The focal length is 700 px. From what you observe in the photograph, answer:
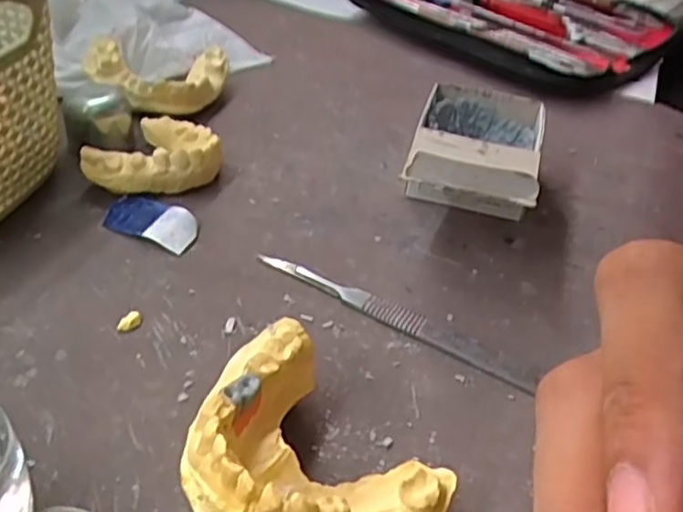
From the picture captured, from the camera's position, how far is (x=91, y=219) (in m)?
0.289

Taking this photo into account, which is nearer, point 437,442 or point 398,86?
point 437,442

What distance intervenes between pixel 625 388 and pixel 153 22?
0.365 metres

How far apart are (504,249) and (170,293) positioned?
141 mm

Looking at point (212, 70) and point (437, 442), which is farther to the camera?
point (212, 70)

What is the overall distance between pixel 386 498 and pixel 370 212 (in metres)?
0.152

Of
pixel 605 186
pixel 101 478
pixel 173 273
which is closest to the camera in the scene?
pixel 101 478

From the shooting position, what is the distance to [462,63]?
44.1cm

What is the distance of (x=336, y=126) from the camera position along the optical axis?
0.372 metres

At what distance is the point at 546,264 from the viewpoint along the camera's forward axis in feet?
0.965

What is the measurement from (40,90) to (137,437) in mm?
146

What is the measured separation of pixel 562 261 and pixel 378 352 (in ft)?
0.328

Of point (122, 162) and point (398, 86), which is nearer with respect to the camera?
point (122, 162)

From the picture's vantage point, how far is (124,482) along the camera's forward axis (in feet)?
0.640

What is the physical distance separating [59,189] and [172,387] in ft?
0.410

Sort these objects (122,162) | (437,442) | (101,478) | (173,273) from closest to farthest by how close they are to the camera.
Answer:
(101,478) → (437,442) → (173,273) → (122,162)

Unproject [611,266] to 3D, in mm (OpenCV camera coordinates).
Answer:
(46, 2, 118)

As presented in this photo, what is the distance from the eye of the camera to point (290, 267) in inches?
10.84

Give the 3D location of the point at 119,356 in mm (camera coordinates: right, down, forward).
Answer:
(-74, 34, 233)

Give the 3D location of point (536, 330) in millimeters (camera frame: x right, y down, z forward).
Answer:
(73, 28, 261)

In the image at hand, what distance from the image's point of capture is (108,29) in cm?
38.6

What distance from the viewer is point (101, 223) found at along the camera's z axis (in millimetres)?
287

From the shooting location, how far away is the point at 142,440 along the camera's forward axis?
8.15 inches
